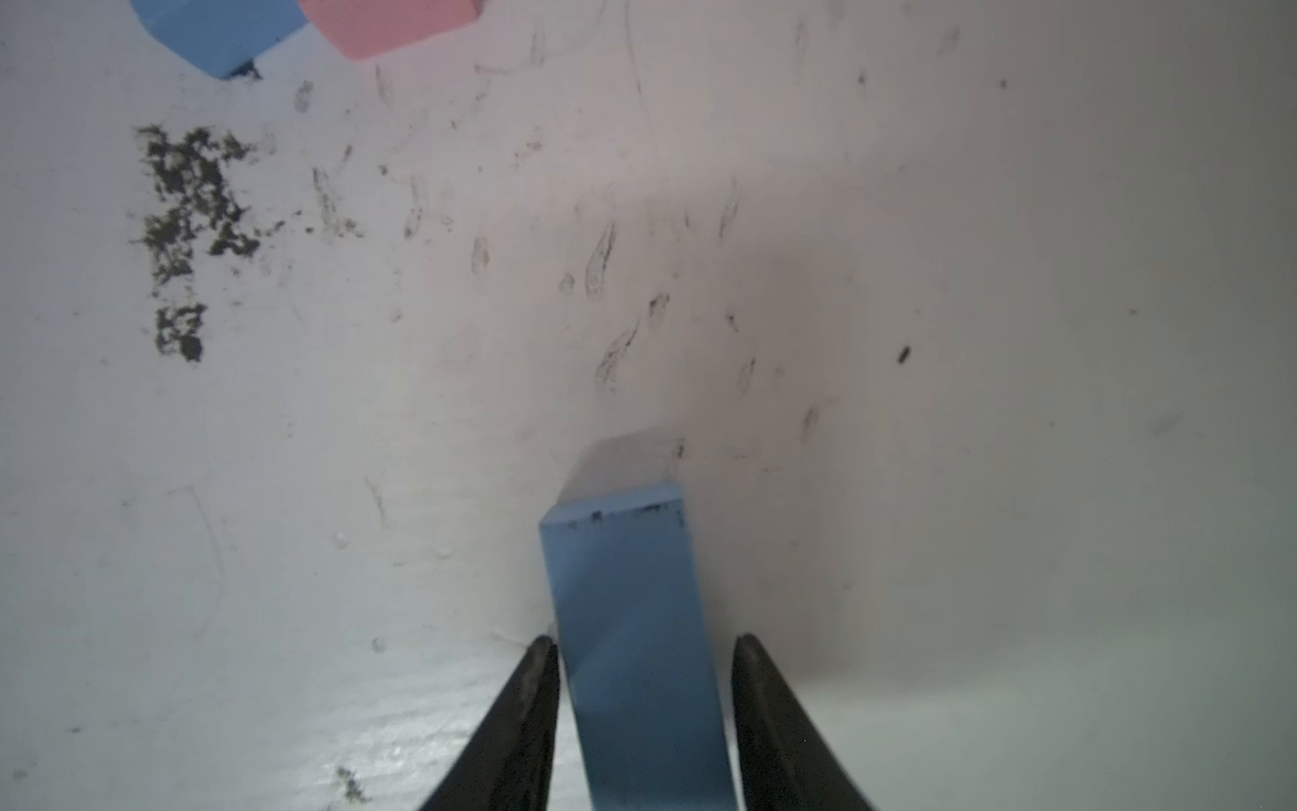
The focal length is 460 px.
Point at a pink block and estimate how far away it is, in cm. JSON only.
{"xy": [367, 26], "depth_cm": 9.1}
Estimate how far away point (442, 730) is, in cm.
10.3
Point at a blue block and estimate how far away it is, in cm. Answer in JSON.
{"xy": [619, 559], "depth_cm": 8.5}
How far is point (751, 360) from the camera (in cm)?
9.9
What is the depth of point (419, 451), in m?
0.100
